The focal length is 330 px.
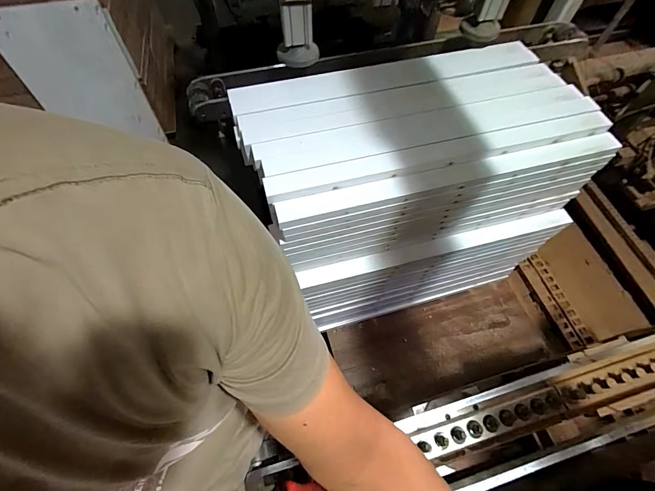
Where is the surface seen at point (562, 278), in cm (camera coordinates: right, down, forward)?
(118.9, 16.6, 166.9)

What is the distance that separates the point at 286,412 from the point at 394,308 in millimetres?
936

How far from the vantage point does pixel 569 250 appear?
1606 millimetres

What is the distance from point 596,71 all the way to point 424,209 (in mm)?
1781

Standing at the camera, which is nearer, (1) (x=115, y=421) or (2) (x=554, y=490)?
(1) (x=115, y=421)

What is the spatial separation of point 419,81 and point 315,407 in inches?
30.48

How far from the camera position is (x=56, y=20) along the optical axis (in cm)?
131.8

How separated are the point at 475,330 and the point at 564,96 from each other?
0.738 meters

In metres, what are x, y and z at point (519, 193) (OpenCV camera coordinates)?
(0.453, -0.124, 0.780)

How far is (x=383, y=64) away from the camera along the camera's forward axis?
0.804 m

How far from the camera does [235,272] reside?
0.581 ft

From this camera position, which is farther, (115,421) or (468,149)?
(468,149)

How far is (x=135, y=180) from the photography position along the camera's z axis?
0.148 metres

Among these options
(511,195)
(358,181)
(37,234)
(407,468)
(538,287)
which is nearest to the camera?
(37,234)

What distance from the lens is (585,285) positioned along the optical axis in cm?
162.7

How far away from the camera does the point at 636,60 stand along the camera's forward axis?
1743 mm

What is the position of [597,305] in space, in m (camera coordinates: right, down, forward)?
(1.325, 0.296, 1.619)

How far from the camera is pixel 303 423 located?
250 millimetres

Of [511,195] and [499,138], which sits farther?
[511,195]

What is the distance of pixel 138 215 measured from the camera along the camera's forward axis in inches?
5.88

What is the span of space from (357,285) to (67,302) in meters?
0.773

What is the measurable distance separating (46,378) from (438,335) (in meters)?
1.130

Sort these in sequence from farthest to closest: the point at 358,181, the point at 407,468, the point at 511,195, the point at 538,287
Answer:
the point at 538,287
the point at 511,195
the point at 358,181
the point at 407,468
